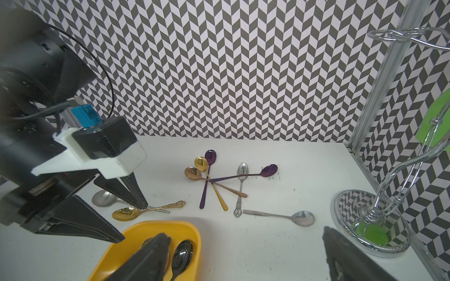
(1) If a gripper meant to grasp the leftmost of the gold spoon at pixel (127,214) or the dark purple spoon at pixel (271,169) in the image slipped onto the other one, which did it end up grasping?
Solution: The dark purple spoon
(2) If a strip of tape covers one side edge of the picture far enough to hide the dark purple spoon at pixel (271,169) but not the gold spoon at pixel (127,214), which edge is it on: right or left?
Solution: Right
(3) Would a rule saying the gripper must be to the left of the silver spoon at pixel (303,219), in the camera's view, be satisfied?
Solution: Yes
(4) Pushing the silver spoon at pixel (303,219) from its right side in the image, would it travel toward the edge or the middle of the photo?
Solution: The middle
